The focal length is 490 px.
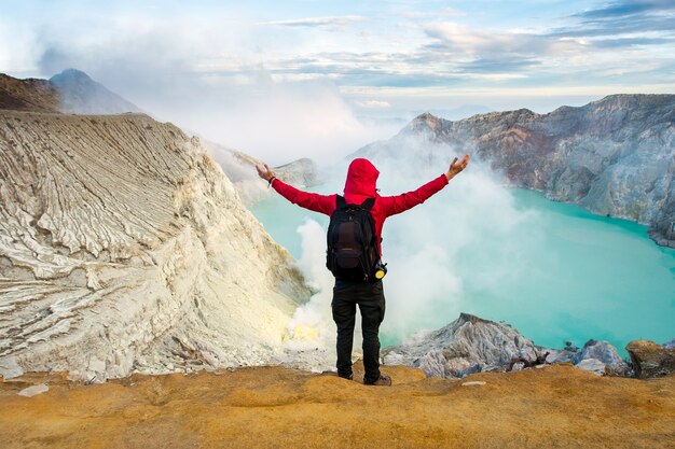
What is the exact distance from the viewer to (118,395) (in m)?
6.33

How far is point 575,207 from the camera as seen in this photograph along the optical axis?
221 ft

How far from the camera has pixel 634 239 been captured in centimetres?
5097

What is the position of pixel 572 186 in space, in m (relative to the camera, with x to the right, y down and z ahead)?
(33.89, -5.45, 70.75)

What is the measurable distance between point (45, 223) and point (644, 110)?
72.7m

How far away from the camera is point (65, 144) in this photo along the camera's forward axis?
18.0m

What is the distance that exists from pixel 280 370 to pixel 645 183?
6243 centimetres

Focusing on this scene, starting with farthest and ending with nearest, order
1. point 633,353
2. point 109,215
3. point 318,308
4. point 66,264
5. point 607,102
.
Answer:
point 607,102
point 318,308
point 109,215
point 66,264
point 633,353

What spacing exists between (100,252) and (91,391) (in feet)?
31.6

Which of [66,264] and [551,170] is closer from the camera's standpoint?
[66,264]

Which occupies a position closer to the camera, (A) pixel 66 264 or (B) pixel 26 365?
(B) pixel 26 365

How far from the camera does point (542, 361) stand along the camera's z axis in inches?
457

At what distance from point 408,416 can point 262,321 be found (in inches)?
690

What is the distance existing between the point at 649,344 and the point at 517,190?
245 feet

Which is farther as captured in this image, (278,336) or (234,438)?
(278,336)

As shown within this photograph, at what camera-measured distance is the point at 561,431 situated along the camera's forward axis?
15.3ft

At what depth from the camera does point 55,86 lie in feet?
134

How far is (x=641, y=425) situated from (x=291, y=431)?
3.38 meters

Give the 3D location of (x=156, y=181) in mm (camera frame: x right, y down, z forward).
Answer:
(-7441, -1777, 20172)

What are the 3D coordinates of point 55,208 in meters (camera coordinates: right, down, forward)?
(-8.88, -0.51, 15.42)

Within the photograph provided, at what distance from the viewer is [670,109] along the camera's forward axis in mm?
61062

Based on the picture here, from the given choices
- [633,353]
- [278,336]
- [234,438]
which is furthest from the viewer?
[278,336]

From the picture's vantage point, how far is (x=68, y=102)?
1551 inches
